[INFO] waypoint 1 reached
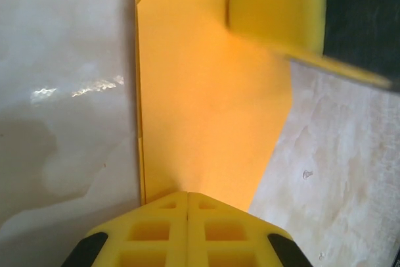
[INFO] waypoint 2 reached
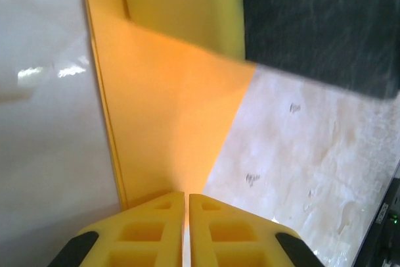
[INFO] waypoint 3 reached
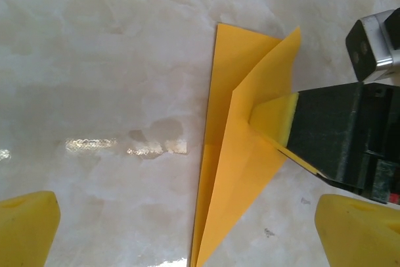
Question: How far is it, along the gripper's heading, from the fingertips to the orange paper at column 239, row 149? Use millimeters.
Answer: About 106 millimeters

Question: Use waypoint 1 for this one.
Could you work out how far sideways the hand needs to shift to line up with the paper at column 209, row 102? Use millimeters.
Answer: 8 millimeters to the right

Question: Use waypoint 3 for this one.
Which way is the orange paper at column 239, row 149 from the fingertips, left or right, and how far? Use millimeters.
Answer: 42 millimeters to the right

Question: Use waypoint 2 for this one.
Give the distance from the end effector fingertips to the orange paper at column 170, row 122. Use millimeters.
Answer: About 31 millimeters

